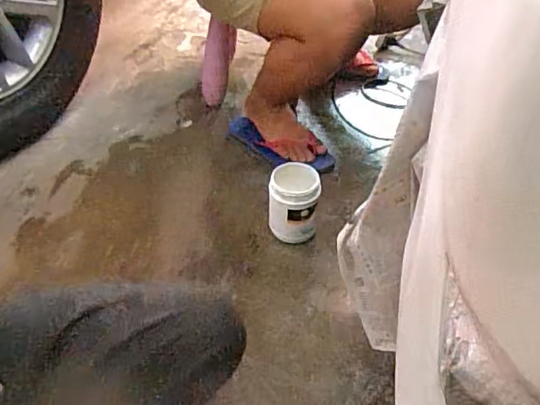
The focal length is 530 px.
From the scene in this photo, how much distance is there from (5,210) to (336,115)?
2.749ft

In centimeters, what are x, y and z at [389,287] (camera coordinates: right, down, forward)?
(16.9, 12.0, 74.5)

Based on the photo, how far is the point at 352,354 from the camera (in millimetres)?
884

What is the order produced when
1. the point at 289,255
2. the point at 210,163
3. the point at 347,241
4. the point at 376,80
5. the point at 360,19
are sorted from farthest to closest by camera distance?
the point at 376,80
the point at 210,163
the point at 289,255
the point at 360,19
the point at 347,241

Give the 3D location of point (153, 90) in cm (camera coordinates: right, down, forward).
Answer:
(-34.6, -33.3, 159.7)

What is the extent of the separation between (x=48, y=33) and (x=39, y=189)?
403mm

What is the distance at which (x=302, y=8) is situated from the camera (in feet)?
3.24

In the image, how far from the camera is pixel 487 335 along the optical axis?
0.33 meters

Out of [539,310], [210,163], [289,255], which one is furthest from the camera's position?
[210,163]

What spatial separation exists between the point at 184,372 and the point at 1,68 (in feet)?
3.31

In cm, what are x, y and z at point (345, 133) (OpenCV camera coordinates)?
(20.2, -18.4, 141.7)

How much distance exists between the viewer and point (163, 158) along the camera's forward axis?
4.429 ft

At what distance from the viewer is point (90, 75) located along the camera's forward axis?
1.64 meters

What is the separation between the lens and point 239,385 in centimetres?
84.8

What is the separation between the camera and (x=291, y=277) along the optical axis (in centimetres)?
102.2

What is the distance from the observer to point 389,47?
5.809 feet

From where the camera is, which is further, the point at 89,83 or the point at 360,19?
the point at 89,83

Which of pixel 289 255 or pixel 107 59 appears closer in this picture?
pixel 289 255

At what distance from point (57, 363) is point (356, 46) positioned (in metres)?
0.76

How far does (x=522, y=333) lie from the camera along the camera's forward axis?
30.0 cm

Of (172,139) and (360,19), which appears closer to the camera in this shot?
(360,19)

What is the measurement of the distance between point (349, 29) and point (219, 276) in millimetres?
527

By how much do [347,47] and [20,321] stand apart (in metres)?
0.74
